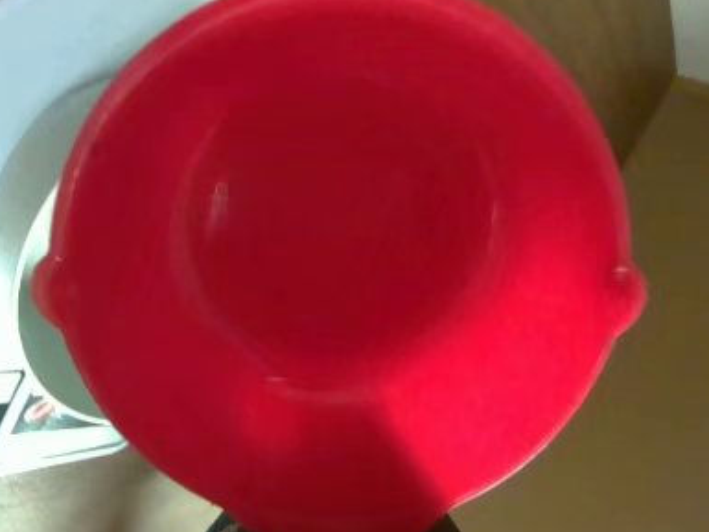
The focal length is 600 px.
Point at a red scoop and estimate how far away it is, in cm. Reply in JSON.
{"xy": [339, 291], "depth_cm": 9.5}
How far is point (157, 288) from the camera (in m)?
0.088
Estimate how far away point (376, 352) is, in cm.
9.7
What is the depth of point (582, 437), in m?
0.757
